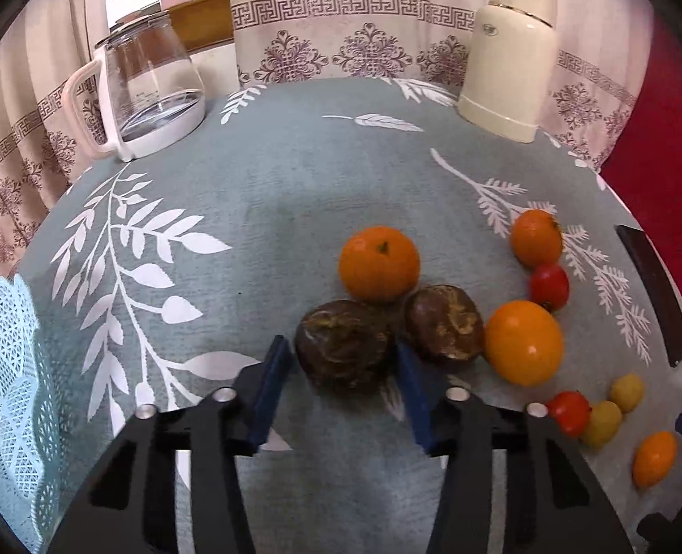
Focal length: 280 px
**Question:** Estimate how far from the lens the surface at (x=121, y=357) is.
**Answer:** 11.7 centimeters

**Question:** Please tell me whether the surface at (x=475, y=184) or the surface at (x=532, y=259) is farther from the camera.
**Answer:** the surface at (x=475, y=184)

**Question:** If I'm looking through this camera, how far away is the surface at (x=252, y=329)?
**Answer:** 13.2 centimeters

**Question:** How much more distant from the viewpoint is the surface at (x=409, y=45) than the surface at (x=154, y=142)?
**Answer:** 9.9 centimeters

